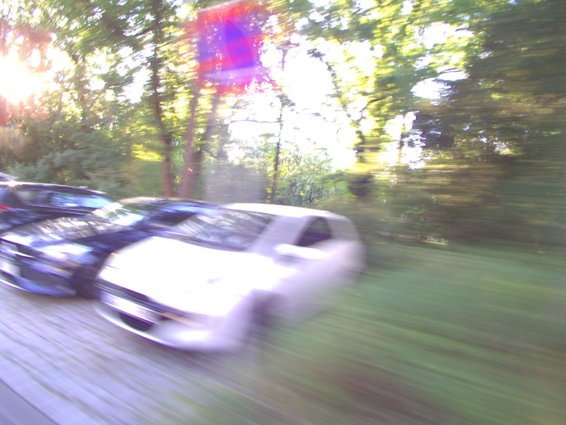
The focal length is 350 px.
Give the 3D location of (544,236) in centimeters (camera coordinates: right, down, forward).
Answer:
(395, 35, 551)

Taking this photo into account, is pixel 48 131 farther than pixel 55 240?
Yes

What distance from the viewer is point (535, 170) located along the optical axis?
16.4ft

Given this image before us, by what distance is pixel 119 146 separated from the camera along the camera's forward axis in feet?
55.8

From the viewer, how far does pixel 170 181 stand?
1118 centimetres

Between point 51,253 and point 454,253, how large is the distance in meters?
6.66

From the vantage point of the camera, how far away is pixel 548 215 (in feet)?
8.88

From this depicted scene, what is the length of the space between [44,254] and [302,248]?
323 cm

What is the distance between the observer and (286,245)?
388cm

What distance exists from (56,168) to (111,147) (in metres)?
3.25

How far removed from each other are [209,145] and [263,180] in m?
3.01

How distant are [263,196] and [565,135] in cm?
751

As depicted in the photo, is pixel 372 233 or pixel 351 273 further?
pixel 372 233

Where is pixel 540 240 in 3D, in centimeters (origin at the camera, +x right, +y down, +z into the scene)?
(386, 41, 546)

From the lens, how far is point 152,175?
1289 cm

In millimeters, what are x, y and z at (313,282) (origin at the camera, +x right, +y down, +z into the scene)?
(371, 831, 4339)

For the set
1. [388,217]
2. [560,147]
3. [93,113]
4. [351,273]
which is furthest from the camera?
[93,113]

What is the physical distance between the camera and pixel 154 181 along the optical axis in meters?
12.9

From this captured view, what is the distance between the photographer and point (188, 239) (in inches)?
164

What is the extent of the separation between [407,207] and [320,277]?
3.57 m

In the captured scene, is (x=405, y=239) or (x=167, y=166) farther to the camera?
(x=167, y=166)

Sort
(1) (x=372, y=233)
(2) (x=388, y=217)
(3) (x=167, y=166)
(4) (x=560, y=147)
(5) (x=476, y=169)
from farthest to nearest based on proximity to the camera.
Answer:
(3) (x=167, y=166)
(1) (x=372, y=233)
(2) (x=388, y=217)
(5) (x=476, y=169)
(4) (x=560, y=147)

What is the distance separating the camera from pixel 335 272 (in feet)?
16.4
